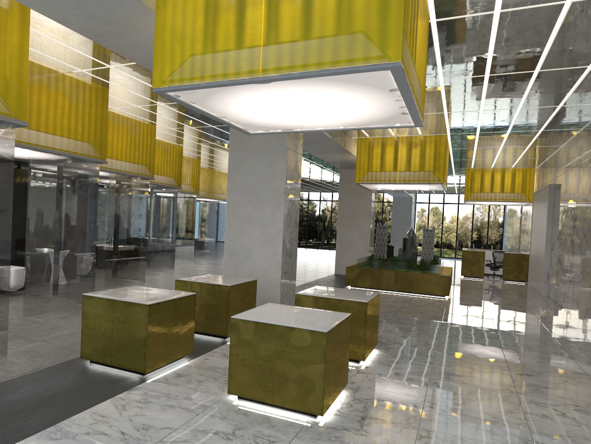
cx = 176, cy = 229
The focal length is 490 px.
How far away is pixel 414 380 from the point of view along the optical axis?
800cm

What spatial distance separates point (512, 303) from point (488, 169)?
37.2 ft

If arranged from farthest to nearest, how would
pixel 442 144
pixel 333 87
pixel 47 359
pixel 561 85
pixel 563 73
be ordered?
pixel 442 144, pixel 561 85, pixel 563 73, pixel 47 359, pixel 333 87

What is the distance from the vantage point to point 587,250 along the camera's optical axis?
14136 mm

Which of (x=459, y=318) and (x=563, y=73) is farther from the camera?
(x=459, y=318)

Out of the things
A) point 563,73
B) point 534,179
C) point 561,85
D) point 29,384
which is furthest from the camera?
point 534,179

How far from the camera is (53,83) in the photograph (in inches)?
460

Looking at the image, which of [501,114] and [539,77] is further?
[501,114]

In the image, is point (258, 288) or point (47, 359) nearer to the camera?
point (47, 359)

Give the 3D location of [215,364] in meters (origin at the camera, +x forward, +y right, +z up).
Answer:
(8.37, 0.67, -2.29)

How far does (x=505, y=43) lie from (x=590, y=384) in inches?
239

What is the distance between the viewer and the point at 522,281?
83.2 feet

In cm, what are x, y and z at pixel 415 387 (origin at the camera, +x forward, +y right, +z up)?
(765, 372, -245)

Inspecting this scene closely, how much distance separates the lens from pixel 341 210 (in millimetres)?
25159

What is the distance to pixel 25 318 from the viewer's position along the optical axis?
11.3 m

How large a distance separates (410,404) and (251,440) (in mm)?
2783

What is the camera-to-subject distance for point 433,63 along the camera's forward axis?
10218 millimetres

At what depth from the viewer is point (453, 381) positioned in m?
8.07

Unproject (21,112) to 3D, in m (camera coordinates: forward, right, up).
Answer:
(8.15, -2.54, 1.93)

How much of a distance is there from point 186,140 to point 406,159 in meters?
8.90

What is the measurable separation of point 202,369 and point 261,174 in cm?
634

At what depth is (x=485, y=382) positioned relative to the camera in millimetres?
8086

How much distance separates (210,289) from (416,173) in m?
11.9
